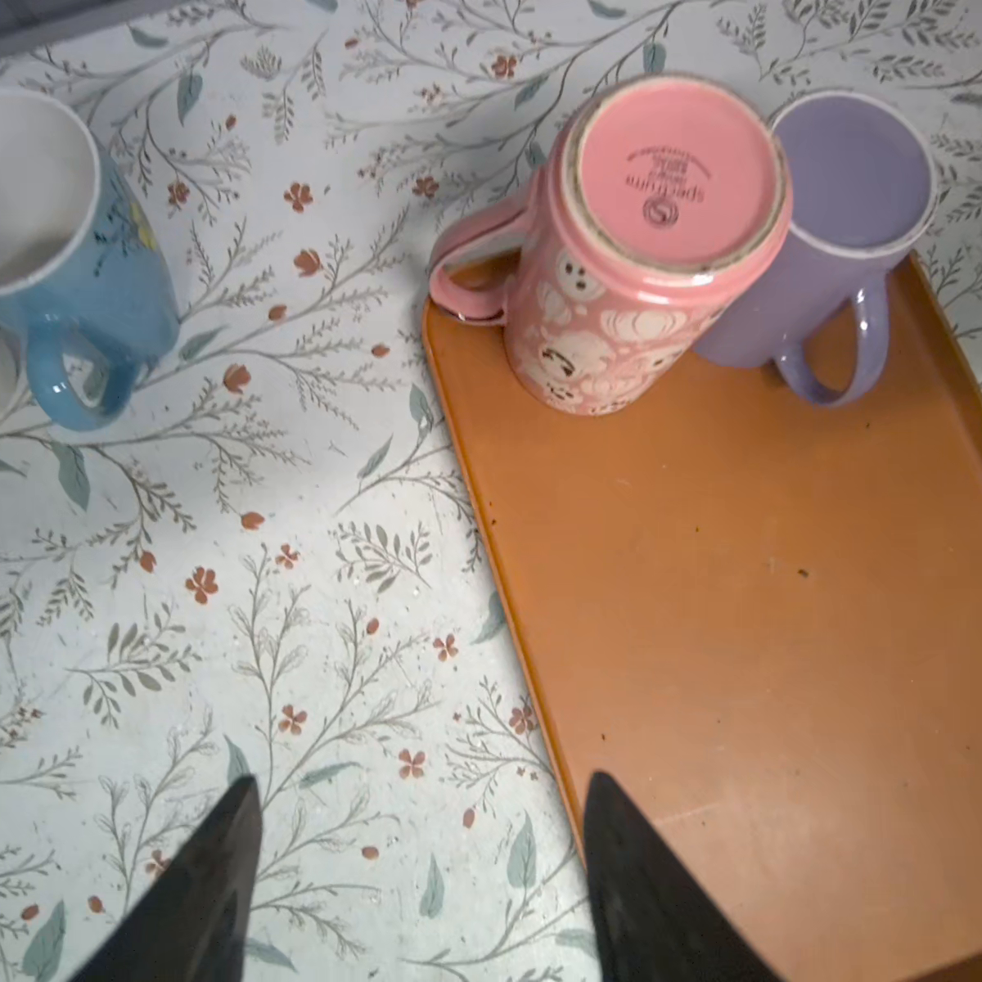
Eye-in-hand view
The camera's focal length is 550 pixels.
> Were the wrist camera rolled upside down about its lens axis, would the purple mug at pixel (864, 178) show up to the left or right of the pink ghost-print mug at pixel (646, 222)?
left
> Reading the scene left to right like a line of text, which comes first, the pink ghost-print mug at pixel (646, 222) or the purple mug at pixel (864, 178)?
the pink ghost-print mug
